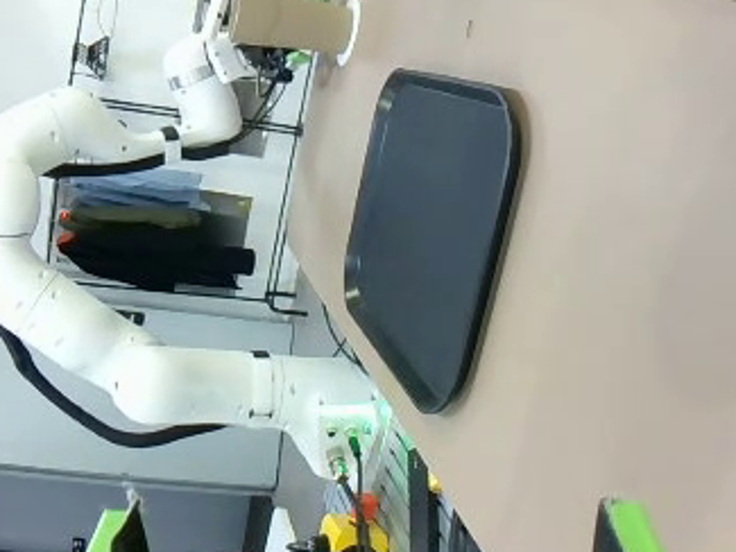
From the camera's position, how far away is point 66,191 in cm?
414.6

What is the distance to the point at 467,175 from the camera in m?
0.652

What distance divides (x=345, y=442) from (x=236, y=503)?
4103 mm

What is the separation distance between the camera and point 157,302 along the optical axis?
443.2 cm

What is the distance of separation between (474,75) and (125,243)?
386.4cm

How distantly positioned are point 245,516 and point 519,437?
4815 millimetres

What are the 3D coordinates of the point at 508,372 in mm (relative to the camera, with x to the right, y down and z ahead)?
(97, 66, 557)

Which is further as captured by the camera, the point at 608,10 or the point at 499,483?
the point at 499,483

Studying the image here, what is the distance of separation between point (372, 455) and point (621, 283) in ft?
2.521

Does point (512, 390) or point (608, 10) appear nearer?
point (608, 10)

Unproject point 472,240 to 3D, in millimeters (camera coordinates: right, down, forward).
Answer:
(81, -27, 632)

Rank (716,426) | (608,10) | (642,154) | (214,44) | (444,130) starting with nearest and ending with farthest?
1. (716,426)
2. (642,154)
3. (608,10)
4. (444,130)
5. (214,44)

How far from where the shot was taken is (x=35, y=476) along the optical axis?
458.4 cm

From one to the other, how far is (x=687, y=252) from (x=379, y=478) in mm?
824

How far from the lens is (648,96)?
438mm

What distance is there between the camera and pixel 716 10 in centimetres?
38.3

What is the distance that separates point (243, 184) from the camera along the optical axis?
439.9 cm

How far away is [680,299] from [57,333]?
909 millimetres

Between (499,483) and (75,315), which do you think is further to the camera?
(75,315)

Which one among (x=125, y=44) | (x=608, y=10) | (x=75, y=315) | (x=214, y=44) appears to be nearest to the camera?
(x=608, y=10)

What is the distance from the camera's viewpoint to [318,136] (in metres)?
1.156

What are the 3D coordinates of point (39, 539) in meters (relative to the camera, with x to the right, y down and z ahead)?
(-2.071, 1.659, 4.697)

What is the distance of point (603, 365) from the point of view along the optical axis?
17.81 inches
